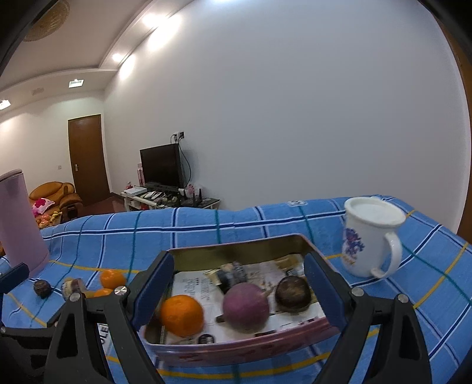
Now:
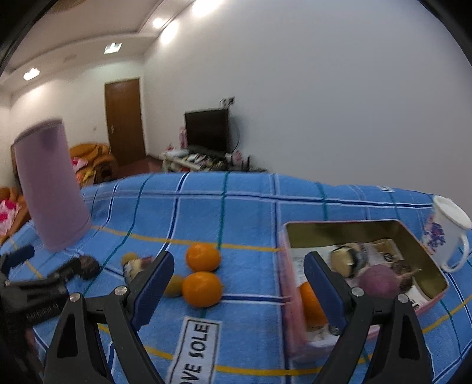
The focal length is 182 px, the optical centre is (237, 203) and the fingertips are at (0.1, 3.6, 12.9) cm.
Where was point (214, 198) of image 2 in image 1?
[128, 233]
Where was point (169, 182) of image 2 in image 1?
[100, 222]
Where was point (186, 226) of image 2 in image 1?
[109, 257]
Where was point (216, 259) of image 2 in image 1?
[122, 280]
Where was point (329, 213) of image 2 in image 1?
[223, 237]
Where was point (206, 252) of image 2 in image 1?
[114, 275]
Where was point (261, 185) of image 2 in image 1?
[163, 219]
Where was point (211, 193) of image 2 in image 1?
[127, 229]
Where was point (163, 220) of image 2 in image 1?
[95, 253]
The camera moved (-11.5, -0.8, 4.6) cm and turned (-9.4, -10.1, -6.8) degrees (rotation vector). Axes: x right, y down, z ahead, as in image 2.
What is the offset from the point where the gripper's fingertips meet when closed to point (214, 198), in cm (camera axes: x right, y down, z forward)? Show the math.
Same point in image 1: (128, 233)
Lens distortion: too large to triangulate
Depth by eye ≈ 28.0 cm
Right of the camera ≈ -3.7 cm
Down from the camera ≈ -0.7 cm
From the fingertips = (right, down, depth) - fingertips = (-3.7, -0.7, 28.0) - (0.1, 3.6, 12.9) = (-3.8, -4.3, 15.1) cm
If I closed now, would that point be between the fingertips? no
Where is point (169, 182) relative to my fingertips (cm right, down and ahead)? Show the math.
Same point in image 1: (100, 222)
Lens distortion: too large to triangulate
Depth by eye ≈ 30.5 cm
Right of the camera ≈ -12.1 cm
Down from the camera ≈ -3.6 cm
From the fingertips = (right, down, depth) - fingertips = (-12.1, -3.6, 30.5) - (0.1, 3.6, 12.9) = (-12.2, -7.2, 17.6) cm
If I closed now, would that point be between the fingertips? no
